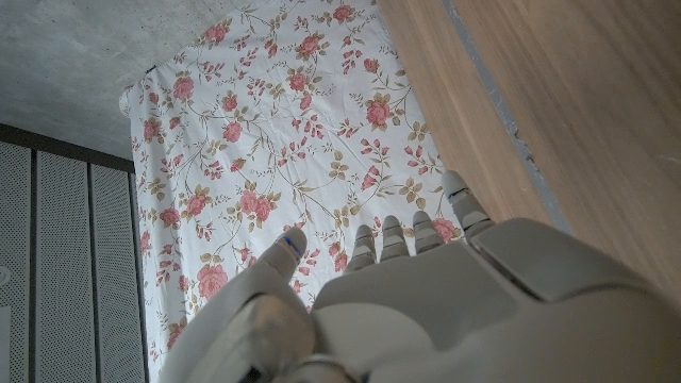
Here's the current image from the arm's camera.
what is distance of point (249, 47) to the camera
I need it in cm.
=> About 73 cm from the camera.
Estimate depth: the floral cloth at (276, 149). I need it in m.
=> Estimated at 0.63 m.
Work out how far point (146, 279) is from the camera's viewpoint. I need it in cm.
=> It's about 66 cm away.
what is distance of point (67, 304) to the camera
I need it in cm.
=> It's about 100 cm away.
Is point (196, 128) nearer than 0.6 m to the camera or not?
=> no
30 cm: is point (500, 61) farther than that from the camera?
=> no
